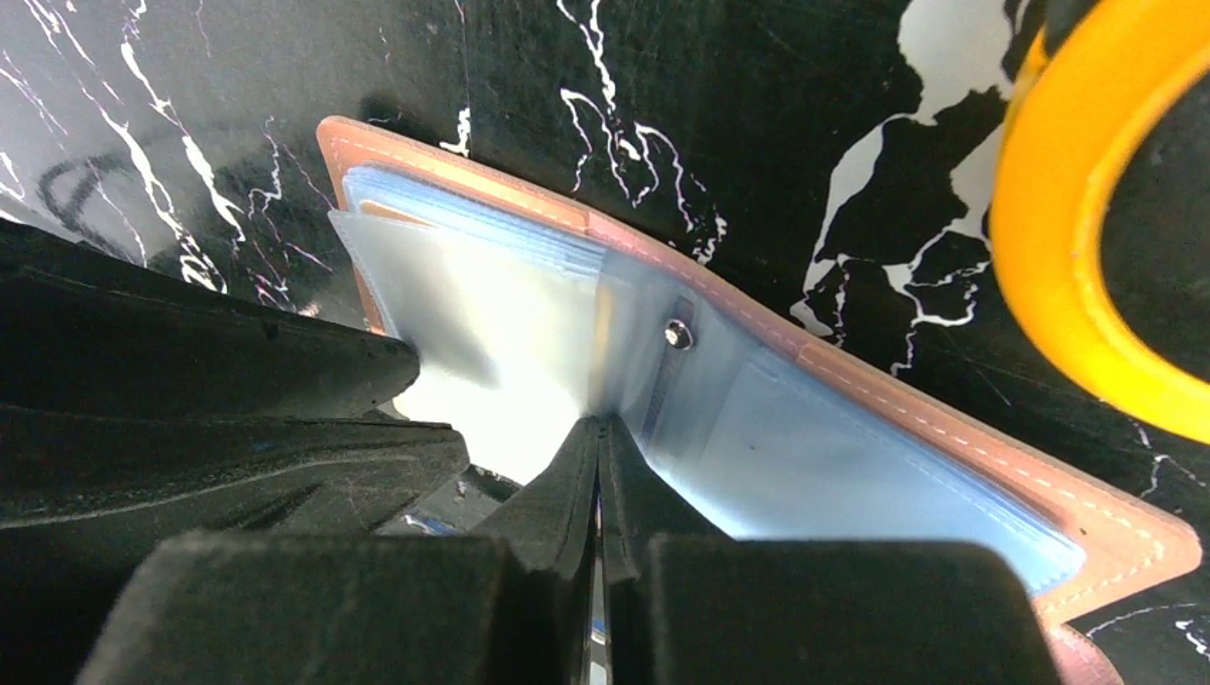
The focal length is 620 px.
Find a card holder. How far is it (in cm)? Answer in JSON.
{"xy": [913, 471], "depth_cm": 10.6}
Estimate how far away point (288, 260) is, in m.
0.181
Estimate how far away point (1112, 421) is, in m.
0.087
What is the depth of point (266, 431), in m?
0.102
